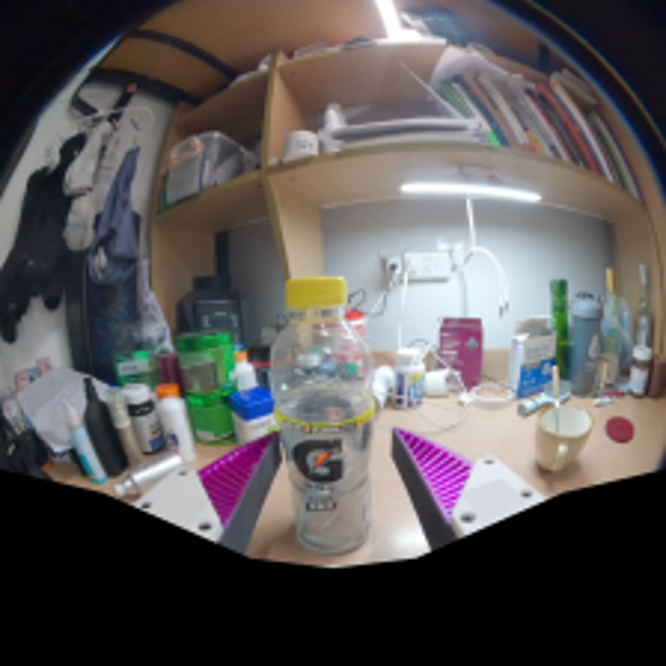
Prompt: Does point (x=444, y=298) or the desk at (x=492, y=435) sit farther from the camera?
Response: point (x=444, y=298)

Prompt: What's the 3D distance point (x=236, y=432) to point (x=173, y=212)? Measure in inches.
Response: 20.8

